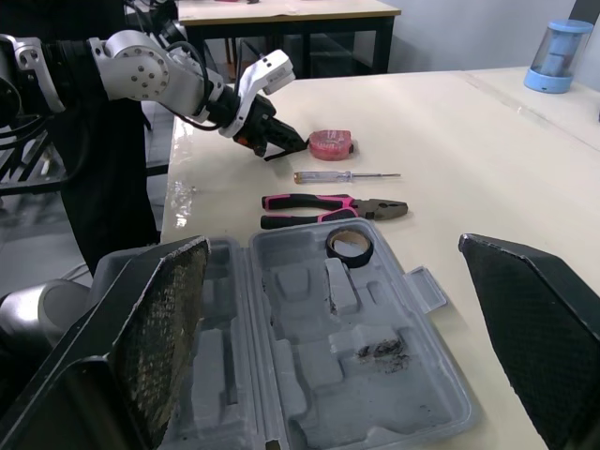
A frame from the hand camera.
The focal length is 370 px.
The camera depth at the surface at 424,201 is 41.7 centimetres.
The camera depth at the surface at 547,335 is 6.6 centimetres.
The camera depth at the surface at 537,366 is 7.0 centimetres.
The camera depth at the surface at 434,432 is 21.2 centimetres.
The camera depth at the surface at 130,181 is 87.1 centimetres.
